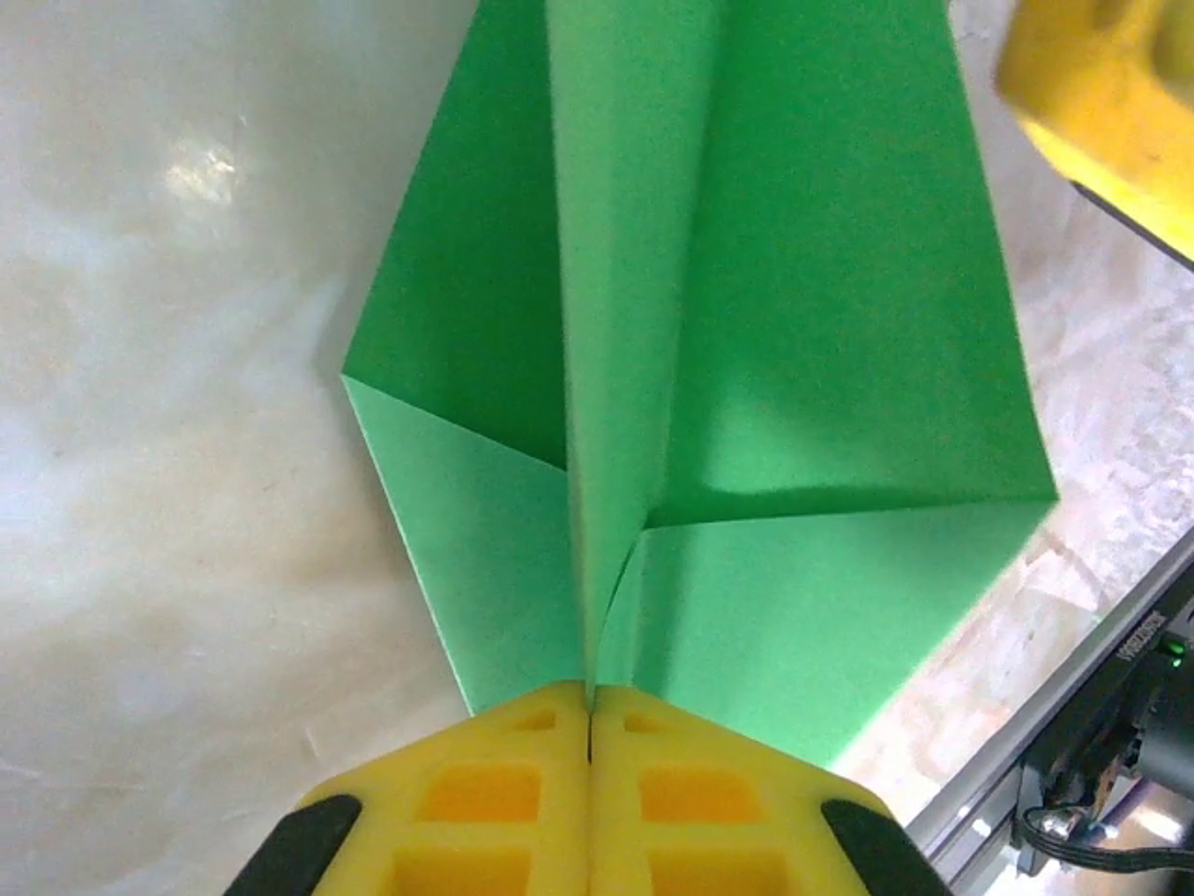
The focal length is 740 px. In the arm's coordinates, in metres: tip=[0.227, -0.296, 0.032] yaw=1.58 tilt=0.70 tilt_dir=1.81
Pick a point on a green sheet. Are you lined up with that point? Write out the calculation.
Green sheet: at (685, 364)
Where the gripper would land if it went straight down: (538, 681)
Error right in the picture ~ 0.017 m
Error up in the picture ~ 0.044 m
Picture right, in the arm's axes = (cos(yaw), sin(yaw)) = (cos(1.58), sin(1.58)) = (-0.009, 1.000)
Picture up, in the arm's axes = (-sin(yaw), cos(yaw)) = (-1.000, -0.009)
Move = error right * picture right + error up * picture up = 0.017 * (-0.009, 1.000) + 0.044 * (-1.000, -0.009) = (-0.044, 0.017) m
Target = tip + move = (0.227, -0.296) + (-0.044, 0.017) = (0.183, -0.279) m
Length of the move = sqrt((-0.044)**2 + 0.017**2) = 0.047 m
Lined up (within 0.02 m)? 0.047 >= 0.02, so no
